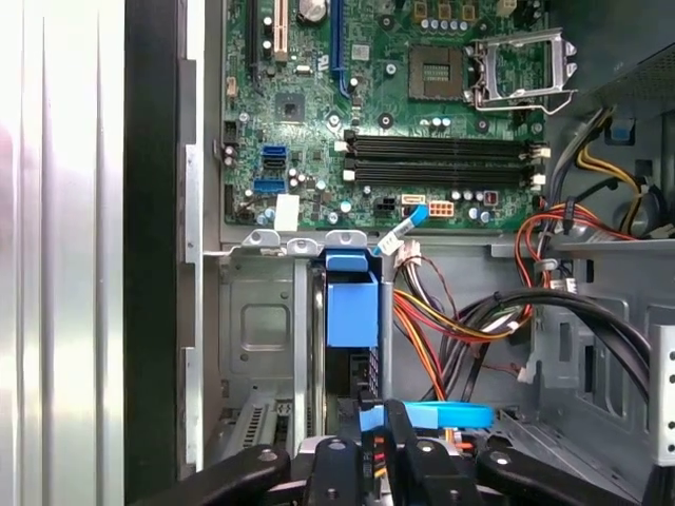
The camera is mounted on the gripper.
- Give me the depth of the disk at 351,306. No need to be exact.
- 17 cm
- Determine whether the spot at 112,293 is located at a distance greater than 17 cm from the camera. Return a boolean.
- true
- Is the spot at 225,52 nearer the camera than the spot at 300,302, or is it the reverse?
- the spot at 300,302
